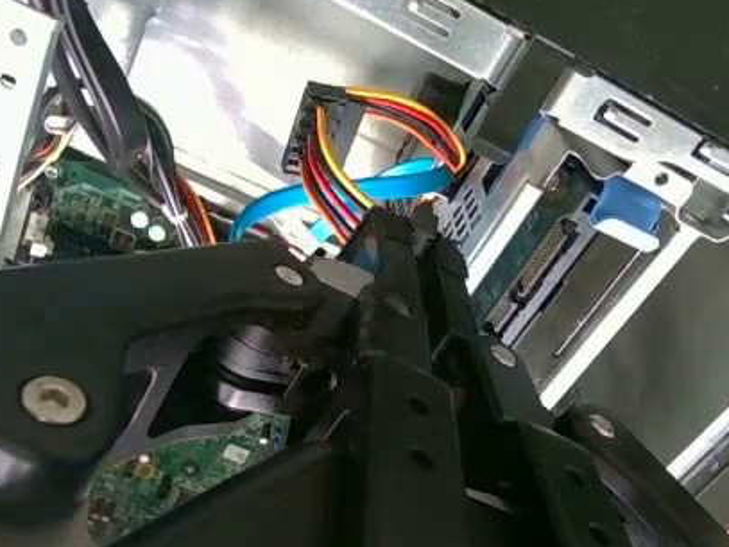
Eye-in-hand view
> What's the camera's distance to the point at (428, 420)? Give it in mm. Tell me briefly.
Close to 89 mm.
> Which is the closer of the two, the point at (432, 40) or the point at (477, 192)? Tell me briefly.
The point at (432, 40), by the look of it.
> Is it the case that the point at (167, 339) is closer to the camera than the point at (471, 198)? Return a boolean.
true
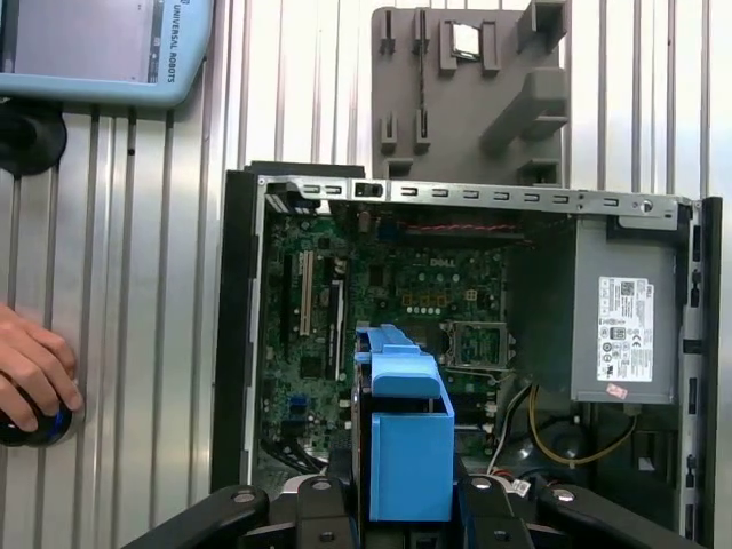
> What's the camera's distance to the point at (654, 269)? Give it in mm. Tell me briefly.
Close to 340 mm.
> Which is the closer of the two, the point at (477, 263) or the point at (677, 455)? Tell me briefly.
The point at (677, 455), by the look of it.
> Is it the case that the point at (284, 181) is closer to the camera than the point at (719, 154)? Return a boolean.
true
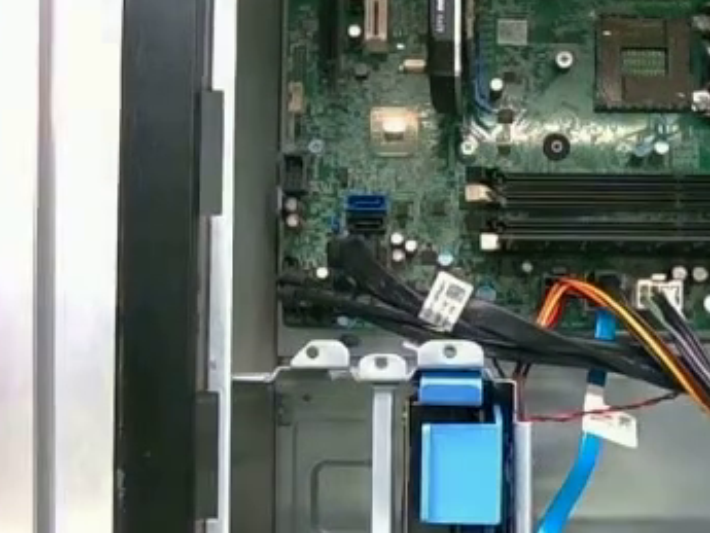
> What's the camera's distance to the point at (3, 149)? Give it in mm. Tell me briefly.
Close to 410 mm.
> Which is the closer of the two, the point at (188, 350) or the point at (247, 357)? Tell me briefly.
The point at (188, 350), by the look of it.
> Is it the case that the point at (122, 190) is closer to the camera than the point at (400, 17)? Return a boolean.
true
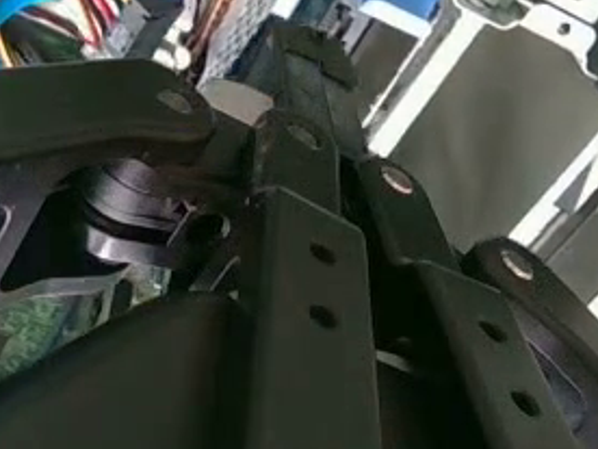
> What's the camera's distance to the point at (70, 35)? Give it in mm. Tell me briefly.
Close to 304 mm.
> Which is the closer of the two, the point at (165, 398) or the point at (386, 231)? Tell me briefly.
The point at (165, 398), by the look of it.
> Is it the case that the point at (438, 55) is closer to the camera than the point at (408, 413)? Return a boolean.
false
